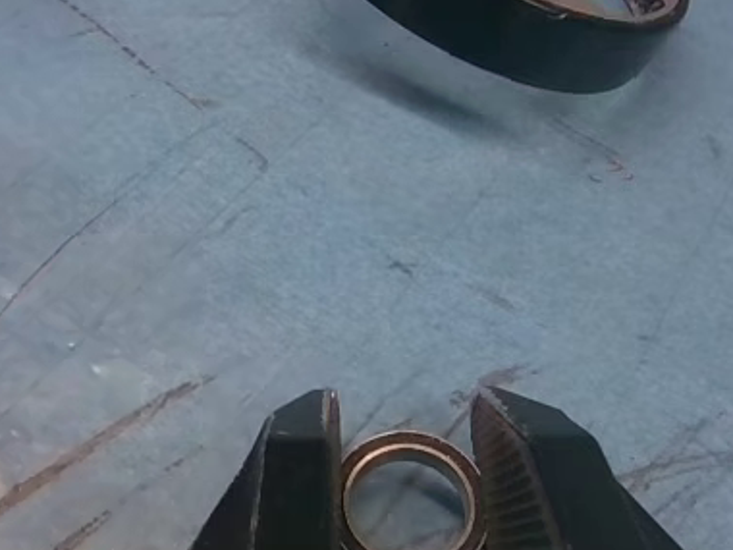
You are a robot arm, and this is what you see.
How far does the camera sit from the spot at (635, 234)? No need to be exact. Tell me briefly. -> The spot at (635, 234) lies at roughly 6in from the camera.
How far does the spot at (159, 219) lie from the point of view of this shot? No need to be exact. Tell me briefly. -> The spot at (159, 219) lies at roughly 5in from the camera.
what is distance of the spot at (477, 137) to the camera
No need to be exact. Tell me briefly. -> The distance from the camera to the spot at (477, 137) is 6in.
